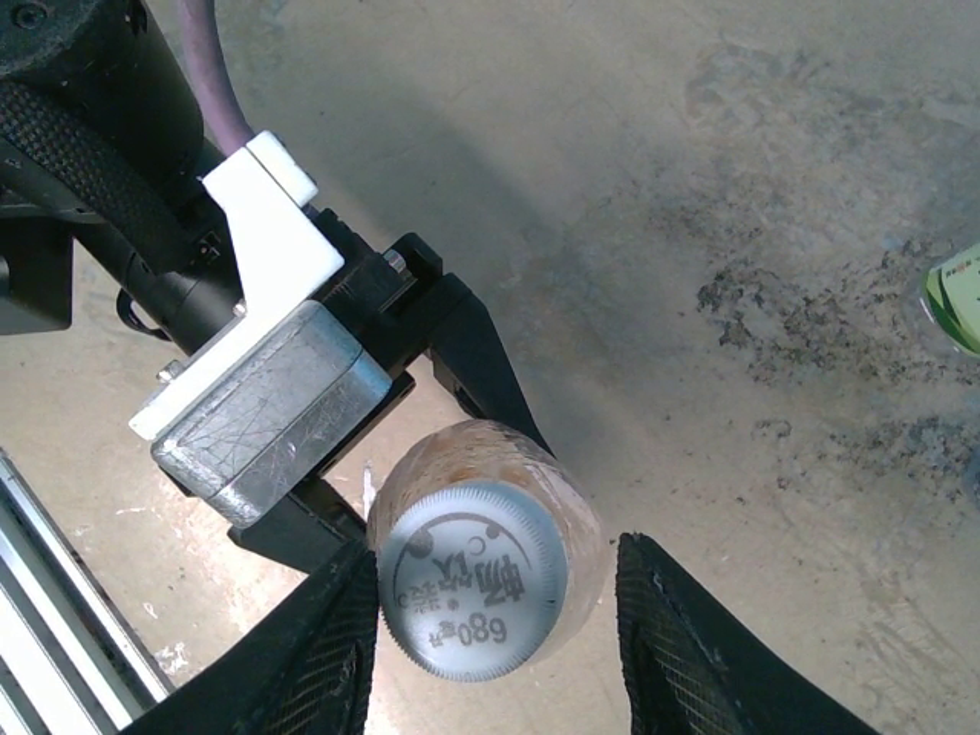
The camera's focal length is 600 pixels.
Input: Is the x-value of the green-labelled bottle at pixel (957, 300) larger than that of the cap at pixel (472, 581) in the image? Return JSON.
Output: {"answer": "yes"}
Input: From the camera's angle, does the cap at pixel (472, 581) head right if it's pushed away from the green-labelled bottle at pixel (957, 300)? Return JSON.
Output: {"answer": "no"}
Input: Using a camera frame where z increases straight out from the lens, is the z value of the green-labelled bottle at pixel (957, 300) smaller than that of the cap at pixel (472, 581)? Return JSON.
Output: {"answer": "no"}
